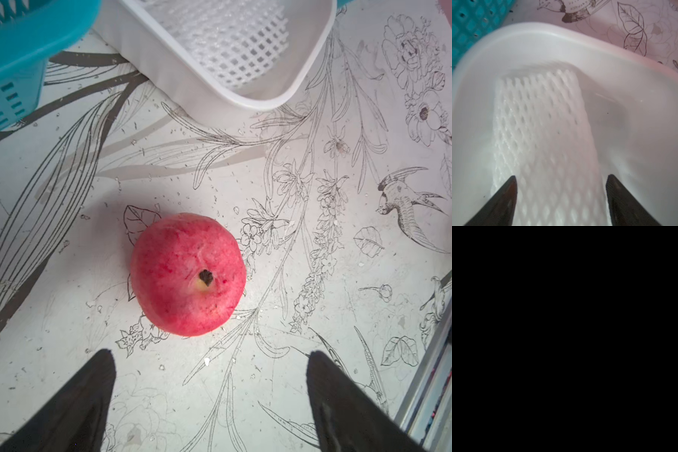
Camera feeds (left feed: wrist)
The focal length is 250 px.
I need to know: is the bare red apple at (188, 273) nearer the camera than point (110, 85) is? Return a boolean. True
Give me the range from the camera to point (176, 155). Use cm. Approx. 20.8 centimetres.
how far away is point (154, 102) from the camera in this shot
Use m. Approx. 0.203 metres.
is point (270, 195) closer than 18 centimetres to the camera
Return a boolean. False
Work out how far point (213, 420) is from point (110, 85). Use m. Approx. 0.260 metres.
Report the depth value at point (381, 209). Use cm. Approx. 31.2 centimetres.
